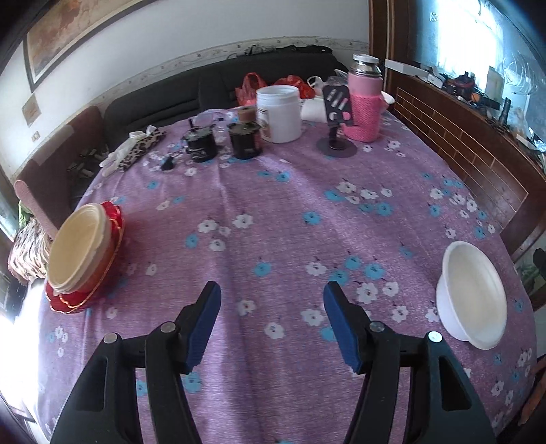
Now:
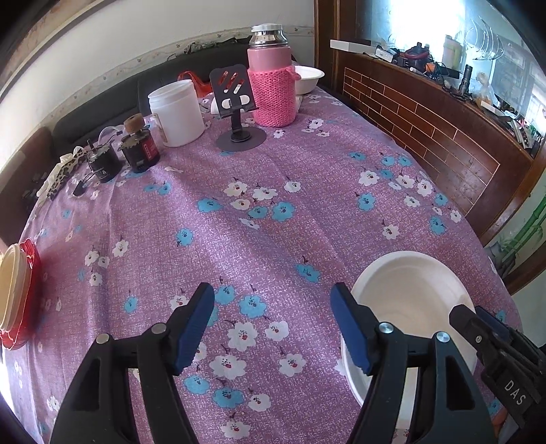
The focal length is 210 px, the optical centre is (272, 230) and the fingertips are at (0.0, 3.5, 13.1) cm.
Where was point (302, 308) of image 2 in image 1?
[408, 272]
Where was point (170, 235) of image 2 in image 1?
[297, 215]
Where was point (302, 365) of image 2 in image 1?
[405, 314]
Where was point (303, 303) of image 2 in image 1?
[408, 269]
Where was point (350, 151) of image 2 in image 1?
[422, 171]
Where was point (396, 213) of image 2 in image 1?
[454, 221]
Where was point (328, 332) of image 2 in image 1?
[423, 289]
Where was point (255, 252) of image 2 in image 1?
[376, 233]
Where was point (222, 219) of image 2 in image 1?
[349, 208]
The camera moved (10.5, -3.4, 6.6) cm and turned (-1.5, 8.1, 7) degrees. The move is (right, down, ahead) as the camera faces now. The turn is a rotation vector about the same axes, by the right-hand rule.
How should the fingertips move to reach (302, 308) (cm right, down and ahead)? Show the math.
Match in image 1: (408, 272)
Lens distortion: too large to triangulate
Depth by eye ≈ 15.3 cm
Right of the camera ≈ 2.3 cm
Down from the camera ≈ 6.0 cm
Offset = (right, down, depth) - fingertips = (2.3, 6.0, 15.3) - (0.0, 3.5, 13.1) = (2.3, 2.5, 2.2) cm
If I closed now, would that point be between the fingertips? no
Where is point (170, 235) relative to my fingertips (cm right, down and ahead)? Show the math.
Match in image 1: (297, 215)
Lens distortion: too large to triangulate
Depth by eye ≈ 21.5 cm
Right of the camera ≈ -11.3 cm
Down from the camera ≈ 0.6 cm
Offset = (right, down, depth) - fingertips = (-11.3, 0.6, 21.5) - (0.0, 3.5, 13.1) = (-11.3, -2.9, 8.4) cm
If I closed now, would that point be between the fingertips? no
